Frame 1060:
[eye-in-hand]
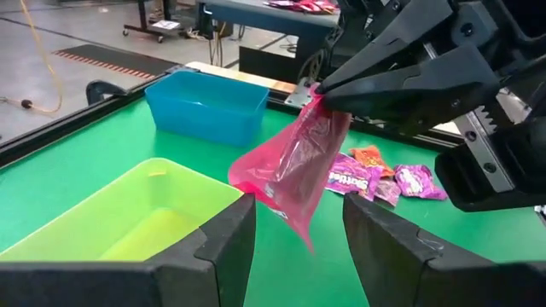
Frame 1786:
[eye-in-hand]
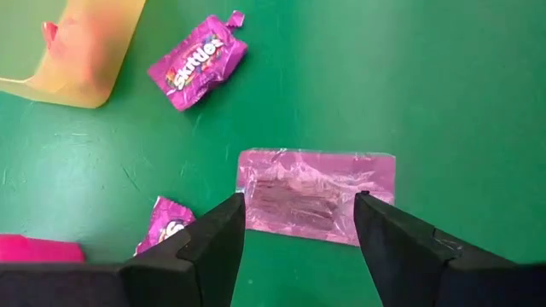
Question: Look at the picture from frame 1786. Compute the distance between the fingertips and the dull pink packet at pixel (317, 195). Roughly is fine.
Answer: Roughly 3 inches.

